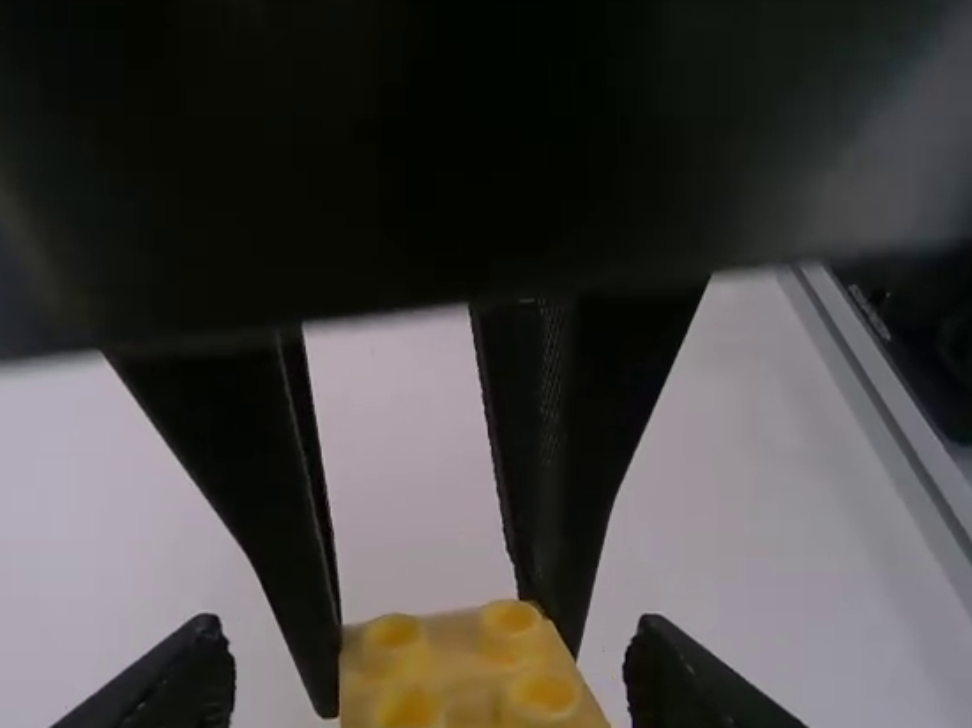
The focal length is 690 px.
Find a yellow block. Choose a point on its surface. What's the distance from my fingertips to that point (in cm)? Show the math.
Where the fingertips would meet: pixel (424, 654), depth ≈ 9.5 cm
Yellow block: pixel (470, 716), depth ≈ 8.0 cm
Forward = object depth - fingertip depth = 8.0 - 9.5 = -1.5 cm
Right of the fingertips ≈ 0.5 cm
Down from the fingertips ≈ 0.2 cm
Straight-line distance = √(forward² + right² + down²) = √((-1.5)² + 0.5² + 0.2²) = 1.6 cm
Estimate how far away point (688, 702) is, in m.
0.073
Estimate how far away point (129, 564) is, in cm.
33.1
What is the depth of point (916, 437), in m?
0.354
